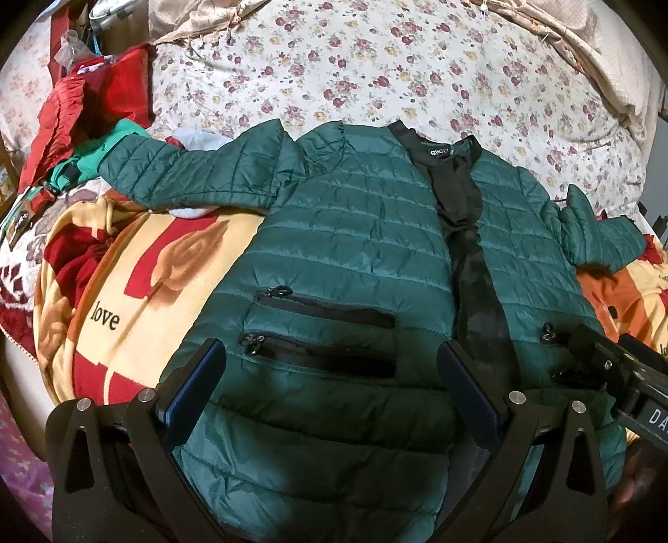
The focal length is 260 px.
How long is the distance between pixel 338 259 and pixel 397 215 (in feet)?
0.376

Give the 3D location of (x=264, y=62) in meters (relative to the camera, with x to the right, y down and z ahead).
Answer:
(-0.148, -0.475, 0.422)

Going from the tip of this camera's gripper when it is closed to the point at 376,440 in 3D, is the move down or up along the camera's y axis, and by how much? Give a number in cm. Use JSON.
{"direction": "down", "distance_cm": 6.5}

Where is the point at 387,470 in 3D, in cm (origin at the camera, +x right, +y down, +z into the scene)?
(3.3, 11.5, 11.6)

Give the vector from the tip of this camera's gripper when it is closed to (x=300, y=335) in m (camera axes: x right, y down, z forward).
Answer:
(-0.022, 0.010, 0.054)

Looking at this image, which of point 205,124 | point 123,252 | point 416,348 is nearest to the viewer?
point 416,348

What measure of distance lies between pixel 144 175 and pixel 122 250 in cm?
15.2

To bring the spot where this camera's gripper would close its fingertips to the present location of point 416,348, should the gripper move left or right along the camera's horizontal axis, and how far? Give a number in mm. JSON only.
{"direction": "right", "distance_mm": 64}

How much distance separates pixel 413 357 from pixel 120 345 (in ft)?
0.895

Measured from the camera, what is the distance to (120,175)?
31.6 centimetres

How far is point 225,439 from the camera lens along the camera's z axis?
0.129 m

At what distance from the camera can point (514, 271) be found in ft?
0.800

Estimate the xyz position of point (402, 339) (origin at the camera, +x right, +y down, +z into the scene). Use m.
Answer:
(0.053, 0.049, 0.183)

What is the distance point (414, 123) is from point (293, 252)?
14.67 inches

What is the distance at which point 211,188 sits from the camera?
29.4 centimetres

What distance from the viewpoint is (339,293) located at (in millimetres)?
214

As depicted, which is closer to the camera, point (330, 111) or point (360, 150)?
point (360, 150)

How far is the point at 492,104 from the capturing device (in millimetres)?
375

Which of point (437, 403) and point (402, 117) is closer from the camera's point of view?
point (437, 403)

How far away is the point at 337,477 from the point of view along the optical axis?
11.5cm

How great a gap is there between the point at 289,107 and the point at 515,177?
0.454 meters

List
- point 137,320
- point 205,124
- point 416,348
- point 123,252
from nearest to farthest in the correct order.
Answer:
point 416,348
point 137,320
point 123,252
point 205,124

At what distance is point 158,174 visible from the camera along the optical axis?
13.88 inches

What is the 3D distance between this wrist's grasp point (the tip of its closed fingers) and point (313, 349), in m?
0.052

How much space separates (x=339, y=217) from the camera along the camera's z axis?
283 millimetres

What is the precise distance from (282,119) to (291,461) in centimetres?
53.5

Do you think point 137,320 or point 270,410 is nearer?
point 270,410
